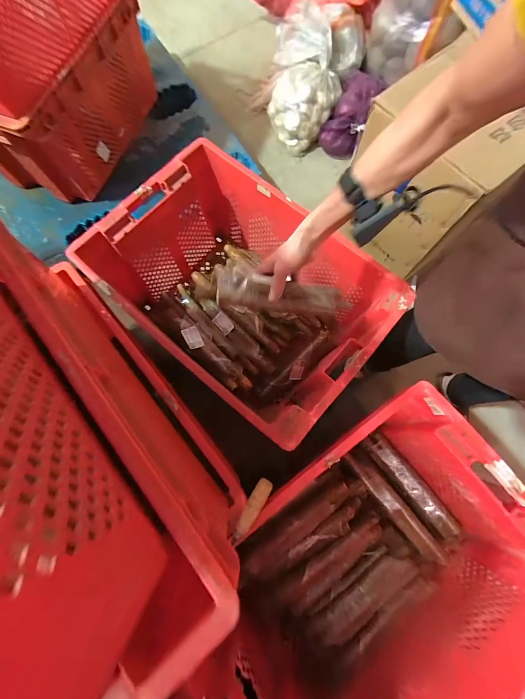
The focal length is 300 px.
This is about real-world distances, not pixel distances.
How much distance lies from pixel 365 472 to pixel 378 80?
1.408 metres

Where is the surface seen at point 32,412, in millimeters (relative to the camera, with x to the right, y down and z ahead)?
(-158, 43, 205)

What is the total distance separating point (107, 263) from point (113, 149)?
44.4 centimetres

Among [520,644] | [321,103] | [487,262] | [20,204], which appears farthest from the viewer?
[321,103]

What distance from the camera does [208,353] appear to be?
75.8cm

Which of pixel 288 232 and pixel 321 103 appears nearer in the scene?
pixel 288 232

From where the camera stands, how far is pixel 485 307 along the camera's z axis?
1.506 feet

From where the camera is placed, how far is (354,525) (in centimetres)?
69.9

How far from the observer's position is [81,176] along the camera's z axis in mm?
940

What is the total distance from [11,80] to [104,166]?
1.059ft

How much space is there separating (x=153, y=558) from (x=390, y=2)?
1.720 metres

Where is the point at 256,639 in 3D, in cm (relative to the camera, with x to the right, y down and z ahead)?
(-1.5, 66.3, 68.4)

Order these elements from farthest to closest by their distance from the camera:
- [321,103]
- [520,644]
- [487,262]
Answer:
[321,103]
[520,644]
[487,262]

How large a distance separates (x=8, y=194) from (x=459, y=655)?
169.9 cm

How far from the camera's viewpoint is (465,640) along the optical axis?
21.09 inches

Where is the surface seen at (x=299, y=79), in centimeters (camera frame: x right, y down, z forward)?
(14.5, -105.3, 116.5)

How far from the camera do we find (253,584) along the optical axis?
611mm

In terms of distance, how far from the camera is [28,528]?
5.45 inches

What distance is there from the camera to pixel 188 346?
746 mm

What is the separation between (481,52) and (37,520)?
0.469 metres

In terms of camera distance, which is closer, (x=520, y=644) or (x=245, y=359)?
(x=520, y=644)

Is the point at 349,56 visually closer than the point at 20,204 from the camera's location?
No

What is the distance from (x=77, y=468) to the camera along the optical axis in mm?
207
